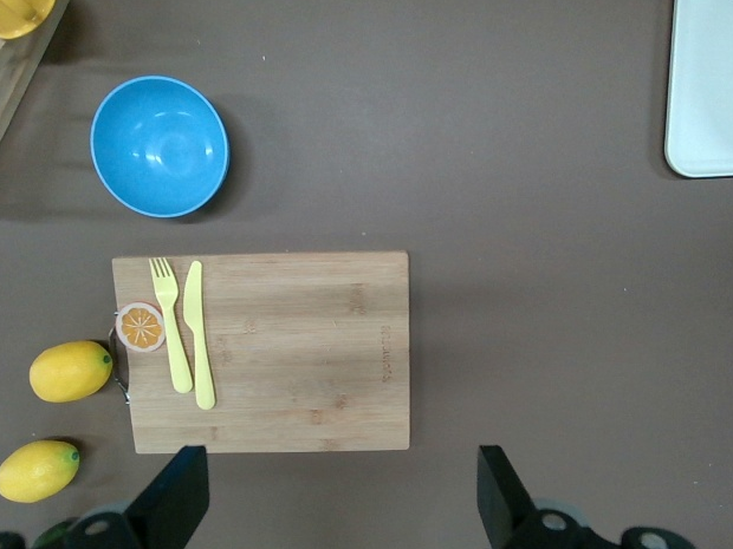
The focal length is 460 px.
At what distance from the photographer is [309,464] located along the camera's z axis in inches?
22.04

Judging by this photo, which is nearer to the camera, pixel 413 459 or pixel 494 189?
pixel 494 189

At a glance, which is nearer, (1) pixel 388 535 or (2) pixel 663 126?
(2) pixel 663 126

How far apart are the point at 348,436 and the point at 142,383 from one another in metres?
0.248

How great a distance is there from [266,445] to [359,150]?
1.184 ft

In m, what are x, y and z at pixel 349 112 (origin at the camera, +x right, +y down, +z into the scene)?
(-0.018, -0.175, 0.497)

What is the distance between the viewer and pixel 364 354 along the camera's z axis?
52.4cm

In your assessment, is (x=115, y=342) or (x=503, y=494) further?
(x=115, y=342)

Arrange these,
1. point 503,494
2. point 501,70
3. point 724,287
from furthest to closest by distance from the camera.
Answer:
point 724,287, point 501,70, point 503,494

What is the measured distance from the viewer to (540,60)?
0.487m

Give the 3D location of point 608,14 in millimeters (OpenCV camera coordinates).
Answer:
(254, -273, 479)

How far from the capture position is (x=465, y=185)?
50.7cm

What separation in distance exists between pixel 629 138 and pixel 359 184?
0.300 metres

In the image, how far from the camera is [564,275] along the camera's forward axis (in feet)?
1.708

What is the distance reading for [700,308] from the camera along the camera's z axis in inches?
20.65

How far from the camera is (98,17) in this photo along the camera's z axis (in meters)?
0.486

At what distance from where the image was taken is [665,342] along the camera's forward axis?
0.531 meters

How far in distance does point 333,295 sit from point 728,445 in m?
0.518

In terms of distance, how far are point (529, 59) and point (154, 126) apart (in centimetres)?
40.3

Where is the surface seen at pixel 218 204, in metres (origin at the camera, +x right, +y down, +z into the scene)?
(-0.165, -0.078, 0.514)

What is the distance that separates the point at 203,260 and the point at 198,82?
19.2 cm

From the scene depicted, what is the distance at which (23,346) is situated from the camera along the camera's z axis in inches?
21.34

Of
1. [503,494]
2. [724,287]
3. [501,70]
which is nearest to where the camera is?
[503,494]
